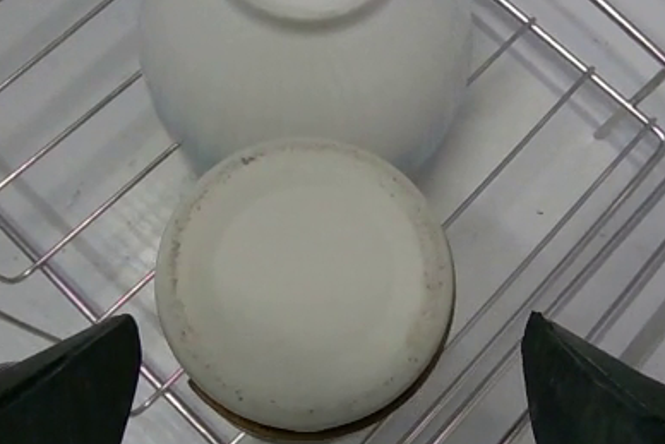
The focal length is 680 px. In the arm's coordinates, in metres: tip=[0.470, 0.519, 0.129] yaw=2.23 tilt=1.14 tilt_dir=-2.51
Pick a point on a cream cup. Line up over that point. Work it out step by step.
Cream cup: at (304, 280)
Going straight down, the gripper lands at: (326, 333)
Error right in the picture: about -0.005 m
Error up in the picture: about 0.009 m
Picture right, in the arm's axes = (cos(yaw), sin(yaw)) = (cos(2.23), sin(2.23)) = (-0.612, 0.790)
Picture up, in the arm's axes = (-sin(yaw), cos(yaw)) = (-0.790, -0.612)
Move = error right * picture right + error up * picture up = -0.005 * (-0.612, 0.790) + 0.009 * (-0.790, -0.612) = (-0.004, -0.009) m
Target = tip + move = (0.470, 0.519) + (-0.004, -0.009) = (0.466, 0.510) m
Length of the move = sqrt((-0.004)^2 + (-0.009)^2) = 0.010 m
Lined up before moving (within 0.02 m)? 0.010 < 0.02, so yes
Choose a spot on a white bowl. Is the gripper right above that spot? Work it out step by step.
White bowl: at (304, 14)
Going straight down, the gripper lands at: (326, 333)
Error right in the picture: about -0.007 m
Error up in the picture: about 0.088 m
Picture right, in the arm's axes = (cos(yaw), sin(yaw)) = (cos(2.23), sin(2.23)) = (-0.612, 0.790)
Picture up, in the arm's axes = (-sin(yaw), cos(yaw)) = (-0.790, -0.612)
Move = error right * picture right + error up * picture up = -0.007 * (-0.612, 0.790) + 0.088 * (-0.790, -0.612) = (-0.065, -0.059) m
Target = tip + move = (0.470, 0.519) + (-0.065, -0.059) = (0.405, 0.460) m
Length of the move = sqrt((-0.065)^2 + (-0.059)^2) = 0.088 m
Lined up (within 0.02 m)? 0.088 >= 0.02, so no
